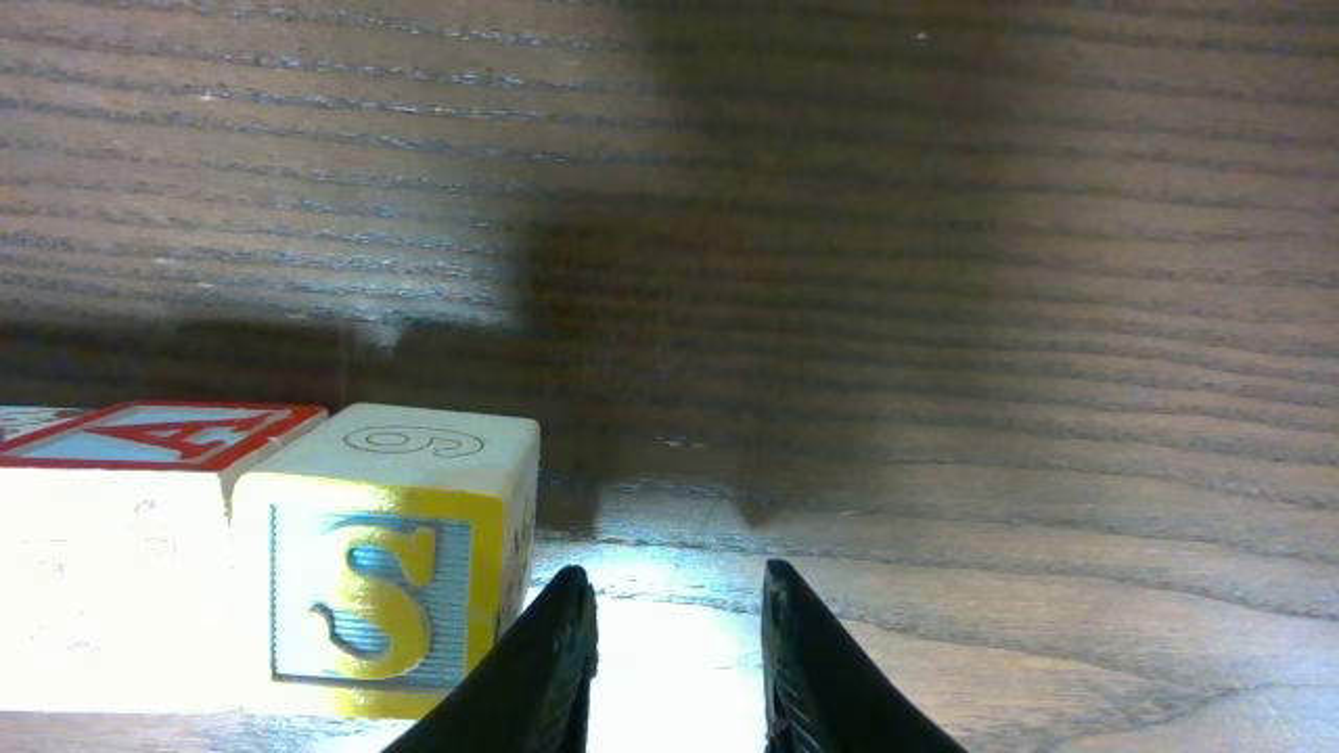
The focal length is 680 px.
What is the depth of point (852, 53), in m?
0.095
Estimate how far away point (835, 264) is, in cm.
10.1
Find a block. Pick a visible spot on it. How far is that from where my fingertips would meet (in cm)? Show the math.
Where the fingertips would meet: at (661, 623), depth ≈ 9.5 cm
Block: at (118, 480), depth ≈ 7.4 cm
Forward = object depth − fingertip depth = 7.4 − 9.5 = -2.1 cm
Right of the fingertips ≈ -6.0 cm
Down from the fingertips ≈ -2.3 cm
Total distance = √(forward² + right² + down²) = √((-2.1)² + (-6.0)² + (-2.3)²) = 6.8 cm
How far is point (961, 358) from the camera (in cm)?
10.5
